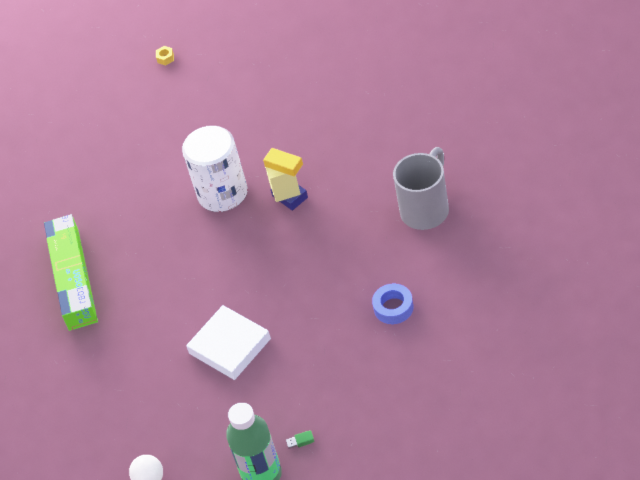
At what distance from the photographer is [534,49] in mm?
2480

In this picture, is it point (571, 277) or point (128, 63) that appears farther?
point (128, 63)

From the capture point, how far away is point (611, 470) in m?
2.022

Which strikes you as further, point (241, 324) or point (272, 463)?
point (241, 324)

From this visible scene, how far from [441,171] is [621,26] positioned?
43.4 centimetres

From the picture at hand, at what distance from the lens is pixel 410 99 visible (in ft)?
8.053

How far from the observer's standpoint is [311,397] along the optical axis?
7.067 ft

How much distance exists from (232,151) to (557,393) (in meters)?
0.567

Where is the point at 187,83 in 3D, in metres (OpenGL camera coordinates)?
(-0.204, 0.241, -2.545)

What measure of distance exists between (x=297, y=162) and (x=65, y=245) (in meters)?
0.349

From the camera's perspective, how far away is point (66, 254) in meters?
2.319

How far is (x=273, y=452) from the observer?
204.3cm

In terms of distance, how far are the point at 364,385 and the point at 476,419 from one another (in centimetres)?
15.7

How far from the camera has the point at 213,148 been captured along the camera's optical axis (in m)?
2.302

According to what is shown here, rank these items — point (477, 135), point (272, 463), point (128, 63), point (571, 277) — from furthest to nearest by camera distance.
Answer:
point (128, 63), point (477, 135), point (571, 277), point (272, 463)

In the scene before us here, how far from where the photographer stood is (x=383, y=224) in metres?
2.315

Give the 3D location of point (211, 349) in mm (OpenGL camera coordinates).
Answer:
(-145, -146, -2201)

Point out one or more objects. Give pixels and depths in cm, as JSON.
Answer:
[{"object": "mug", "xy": [422, 189], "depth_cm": 223.5}, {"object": "box", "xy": [70, 272], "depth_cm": 229.8}]
